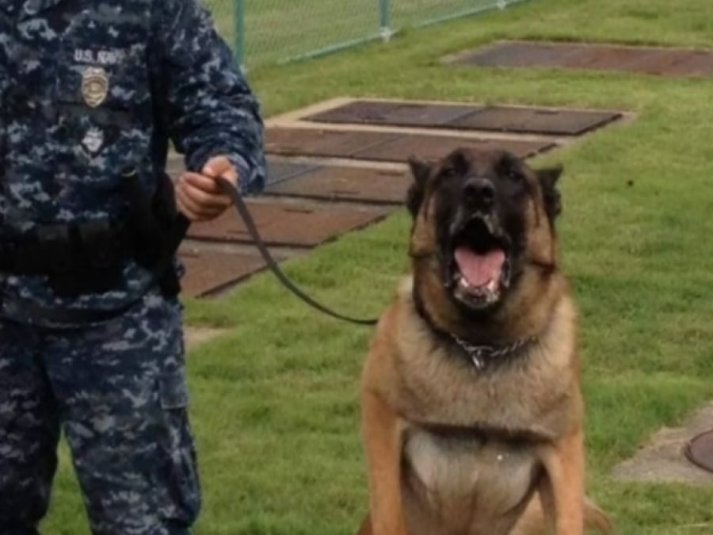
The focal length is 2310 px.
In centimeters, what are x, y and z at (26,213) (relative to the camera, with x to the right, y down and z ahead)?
(-71, -12, 494)

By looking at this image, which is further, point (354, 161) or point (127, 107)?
point (354, 161)

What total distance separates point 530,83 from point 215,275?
6.52 metres

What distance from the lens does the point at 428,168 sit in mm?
5948

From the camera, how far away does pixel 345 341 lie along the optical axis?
29.6 feet

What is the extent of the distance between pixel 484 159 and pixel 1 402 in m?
1.47

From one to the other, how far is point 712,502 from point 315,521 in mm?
1232

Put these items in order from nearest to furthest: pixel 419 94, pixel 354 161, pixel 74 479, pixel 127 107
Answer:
pixel 127 107, pixel 74 479, pixel 354 161, pixel 419 94

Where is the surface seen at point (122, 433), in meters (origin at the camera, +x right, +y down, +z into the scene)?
(-0.51, 0.36, 4.98)

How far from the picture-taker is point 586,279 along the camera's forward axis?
32.8 feet

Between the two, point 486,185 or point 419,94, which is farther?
point 419,94

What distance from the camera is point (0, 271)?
4.99m

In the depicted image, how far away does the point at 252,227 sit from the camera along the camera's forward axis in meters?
5.34

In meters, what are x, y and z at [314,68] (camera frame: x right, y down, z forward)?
(-0.31, -1.48, 17.14)

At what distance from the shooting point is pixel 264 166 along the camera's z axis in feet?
16.7

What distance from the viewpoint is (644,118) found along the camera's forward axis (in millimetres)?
14593

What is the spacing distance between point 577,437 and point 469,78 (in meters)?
10.8

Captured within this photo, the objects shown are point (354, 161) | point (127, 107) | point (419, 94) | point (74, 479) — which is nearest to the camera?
point (127, 107)

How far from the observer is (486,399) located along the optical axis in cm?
585

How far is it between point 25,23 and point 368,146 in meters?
8.95

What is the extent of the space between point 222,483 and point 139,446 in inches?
90.4

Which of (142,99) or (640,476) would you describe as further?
(640,476)

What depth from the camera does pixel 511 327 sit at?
5940 mm
